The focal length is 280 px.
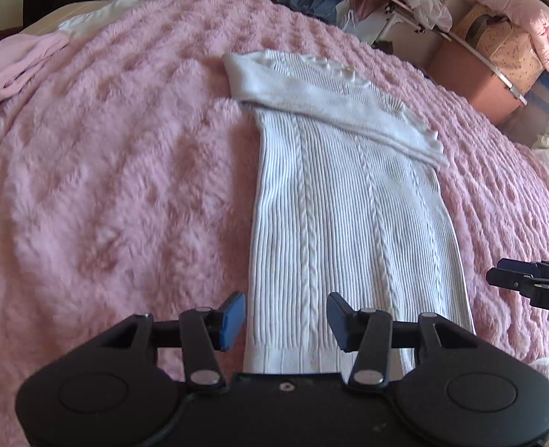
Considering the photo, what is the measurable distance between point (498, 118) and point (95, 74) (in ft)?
6.253

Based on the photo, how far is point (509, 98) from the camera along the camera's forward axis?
3.440ft

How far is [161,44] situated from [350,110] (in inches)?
11.95

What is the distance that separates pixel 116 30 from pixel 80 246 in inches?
14.81

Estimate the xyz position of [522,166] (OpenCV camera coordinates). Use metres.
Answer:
(1.029, -0.250, 0.793)

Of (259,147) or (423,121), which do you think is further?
(423,121)

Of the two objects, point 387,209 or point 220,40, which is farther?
point 220,40

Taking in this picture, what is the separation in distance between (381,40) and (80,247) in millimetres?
1744

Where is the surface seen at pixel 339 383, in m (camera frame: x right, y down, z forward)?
(0.015, 0.038, 0.057)

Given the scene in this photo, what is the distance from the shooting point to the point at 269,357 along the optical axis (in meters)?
0.176

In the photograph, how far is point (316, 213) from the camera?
25.5 cm

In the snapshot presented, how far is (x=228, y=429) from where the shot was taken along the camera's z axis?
0.143 feet

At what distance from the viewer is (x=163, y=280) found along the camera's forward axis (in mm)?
179

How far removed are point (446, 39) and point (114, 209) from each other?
1.964m

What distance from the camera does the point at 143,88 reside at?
0.267m

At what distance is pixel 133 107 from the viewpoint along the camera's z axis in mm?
248

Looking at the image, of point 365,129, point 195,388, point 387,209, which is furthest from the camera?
point 365,129

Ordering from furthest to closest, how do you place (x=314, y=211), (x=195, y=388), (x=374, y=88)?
(x=374, y=88) > (x=314, y=211) > (x=195, y=388)

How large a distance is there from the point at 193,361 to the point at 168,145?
222mm

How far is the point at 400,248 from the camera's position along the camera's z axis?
0.282 metres

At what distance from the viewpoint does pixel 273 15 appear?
57.5 cm

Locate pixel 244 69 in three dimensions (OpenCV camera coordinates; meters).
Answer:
(-0.045, -0.221, 0.354)

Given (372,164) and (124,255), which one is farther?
(372,164)
